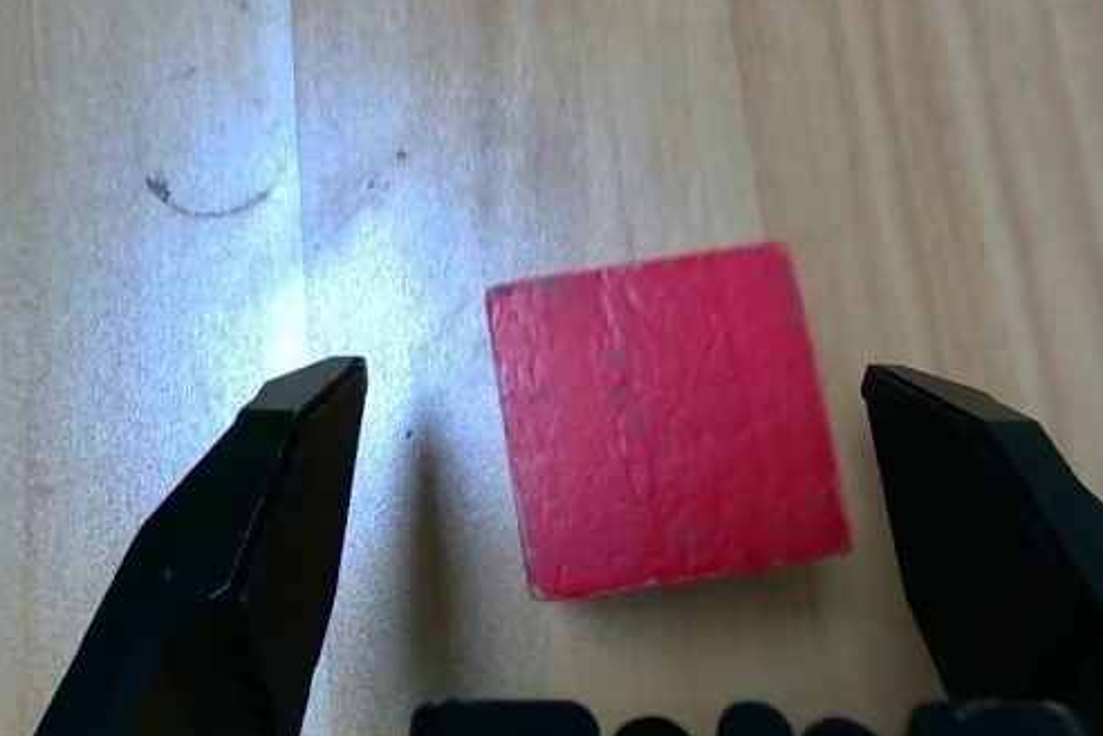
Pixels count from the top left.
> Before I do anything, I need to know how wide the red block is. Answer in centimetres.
roughly 3.9 cm
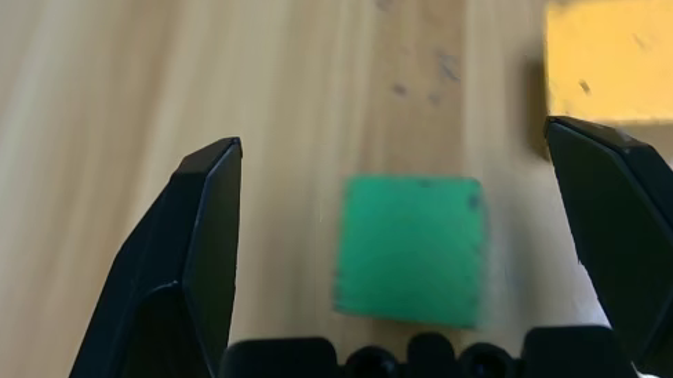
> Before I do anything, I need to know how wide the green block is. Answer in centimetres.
roughly 4.2 cm
